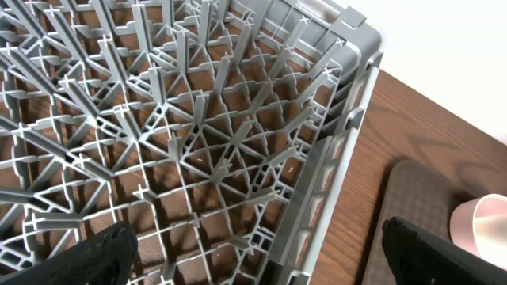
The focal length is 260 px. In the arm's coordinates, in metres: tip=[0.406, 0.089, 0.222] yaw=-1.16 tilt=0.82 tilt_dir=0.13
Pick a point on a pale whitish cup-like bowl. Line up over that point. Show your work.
Pale whitish cup-like bowl: at (478, 226)
Spot straight below the gripper: (199, 228)
Offset right in the picture ≈ 0.378 m
Offset up in the picture ≈ 0.006 m
Picture right, in the arm's axes = (cos(yaw), sin(yaw)) = (cos(-1.16), sin(-1.16)) = (0.399, -0.917)
Picture up, in the arm's axes = (-sin(yaw), cos(yaw)) = (0.917, 0.399)
Move = offset right × picture right + offset up × picture up = 0.378 × (0.399, -0.917) + 0.006 × (0.917, 0.399) = (0.156, -0.344) m
New position = tip + move = (0.406, 0.089) + (0.156, -0.344) = (0.562, -0.255) m
Length of the move = √(0.156² + (-0.344)²) = 0.378 m
Lined up already (within 0.02 m)? 0.378 ≥ 0.02, so no
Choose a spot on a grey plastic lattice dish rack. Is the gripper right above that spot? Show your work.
Grey plastic lattice dish rack: at (184, 105)
Spot straight below the gripper: (199, 228)
Offset right in the picture ≈ -0.030 m
Offset up in the picture ≈ 0.151 m
Picture right, in the arm's axes = (cos(yaw), sin(yaw)) = (cos(-1.16), sin(-1.16)) = (0.399, -0.917)
Picture up, in the arm's axes = (-sin(yaw), cos(yaw)) = (0.917, 0.399)
Move = offset right × picture right + offset up × picture up = -0.030 × (0.399, -0.917) + 0.151 × (0.917, 0.399) = (0.126, 0.088) m
New position = tip + move = (0.406, 0.089) + (0.126, 0.088) = (0.532, 0.177) m
Length of the move = √(0.126² + 0.088²) = 0.154 m
Lined up (within 0.02 m)? 0.154 ≥ 0.02, so no
